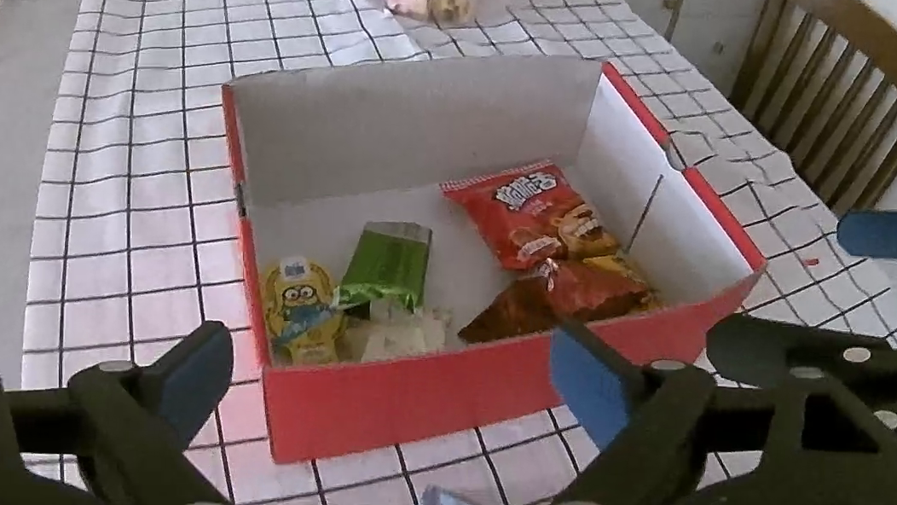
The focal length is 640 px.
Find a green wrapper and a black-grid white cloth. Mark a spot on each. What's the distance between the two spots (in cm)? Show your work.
Green wrapper: at (385, 267), depth ~ 36.3 cm
Black-grid white cloth: at (144, 138), depth ~ 50.2 cm
Offset across the image ~ 21.8 cm
Depth offset = 50.2 - 36.3 = 13.9 cm
Straight-line distance = sqrt(offset across the image**2 + depth offset**2) = sqrt(21.8**2 + 13.9**2) = 25.9 cm
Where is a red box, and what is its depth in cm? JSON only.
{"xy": [401, 398], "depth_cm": 28.3}
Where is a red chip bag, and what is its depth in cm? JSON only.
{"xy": [523, 211], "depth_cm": 43.3}
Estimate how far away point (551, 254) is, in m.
0.407
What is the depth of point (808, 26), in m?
1.039
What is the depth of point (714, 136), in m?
0.590
